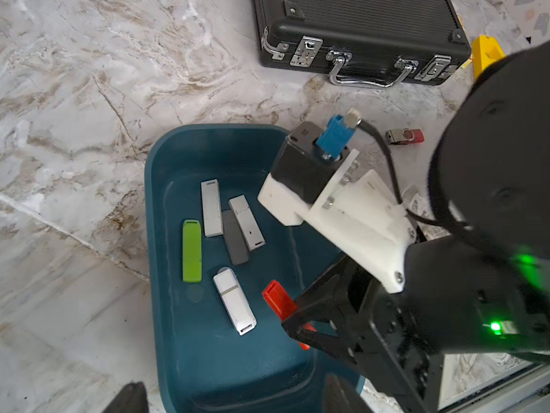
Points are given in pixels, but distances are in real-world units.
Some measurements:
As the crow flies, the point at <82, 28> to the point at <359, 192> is 37 centimetres.
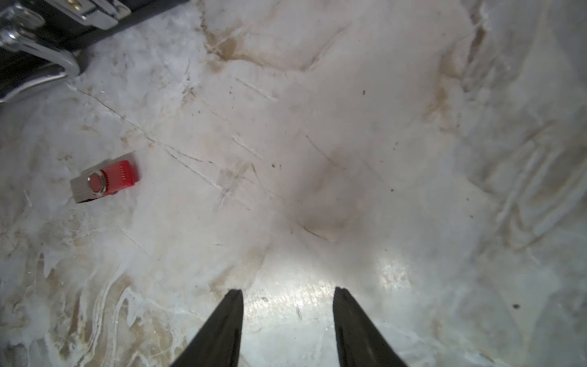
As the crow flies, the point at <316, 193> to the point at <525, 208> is 10 centimetres.
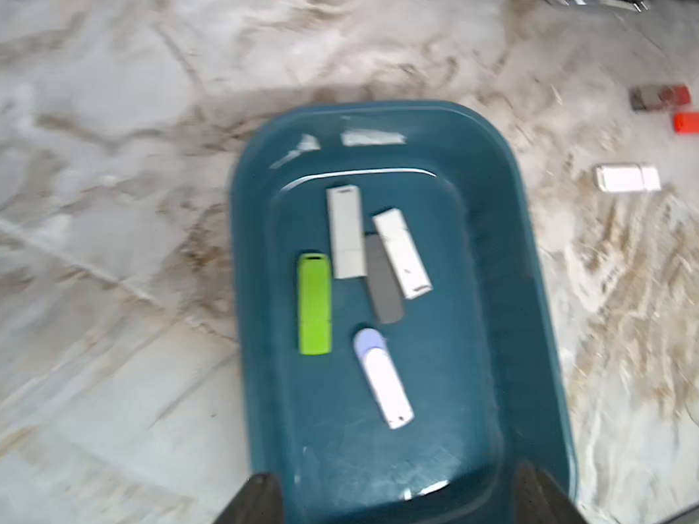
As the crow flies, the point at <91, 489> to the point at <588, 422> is 31 centimetres.
